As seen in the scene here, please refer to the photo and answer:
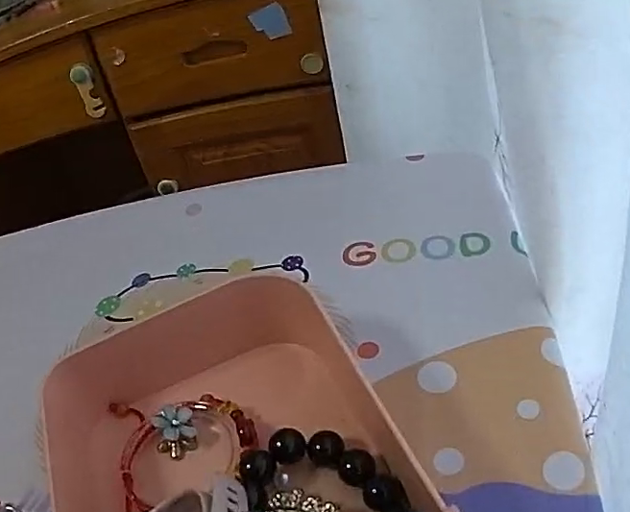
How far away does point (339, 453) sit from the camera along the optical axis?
0.725 ft

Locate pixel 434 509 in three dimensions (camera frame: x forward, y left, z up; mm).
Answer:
(168, -38, -78)

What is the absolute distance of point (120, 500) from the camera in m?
0.230

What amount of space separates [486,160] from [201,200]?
0.197m

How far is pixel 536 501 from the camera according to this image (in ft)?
0.665

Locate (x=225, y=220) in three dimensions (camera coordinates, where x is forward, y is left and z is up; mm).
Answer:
(384, 59, 24)

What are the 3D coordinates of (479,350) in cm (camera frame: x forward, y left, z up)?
(26.5, -7.7, -4.3)

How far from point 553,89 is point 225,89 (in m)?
0.652

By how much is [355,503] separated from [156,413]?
0.101 meters

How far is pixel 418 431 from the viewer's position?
238 millimetres

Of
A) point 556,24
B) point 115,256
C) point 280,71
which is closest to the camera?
point 556,24

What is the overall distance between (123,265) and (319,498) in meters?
0.222

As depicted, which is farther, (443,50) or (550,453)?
(443,50)

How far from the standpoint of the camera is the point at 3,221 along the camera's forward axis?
1.090 meters

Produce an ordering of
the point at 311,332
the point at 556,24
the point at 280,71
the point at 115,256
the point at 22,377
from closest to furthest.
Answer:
1. the point at 556,24
2. the point at 311,332
3. the point at 22,377
4. the point at 115,256
5. the point at 280,71

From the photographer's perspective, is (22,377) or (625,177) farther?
(22,377)

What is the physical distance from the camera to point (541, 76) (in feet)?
0.712

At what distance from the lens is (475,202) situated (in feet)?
1.151

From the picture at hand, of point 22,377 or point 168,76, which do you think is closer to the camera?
point 22,377

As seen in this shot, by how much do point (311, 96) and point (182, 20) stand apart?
209 millimetres

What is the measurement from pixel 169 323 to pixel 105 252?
15.3 centimetres

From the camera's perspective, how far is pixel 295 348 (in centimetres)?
28.2

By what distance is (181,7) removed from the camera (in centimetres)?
72.6
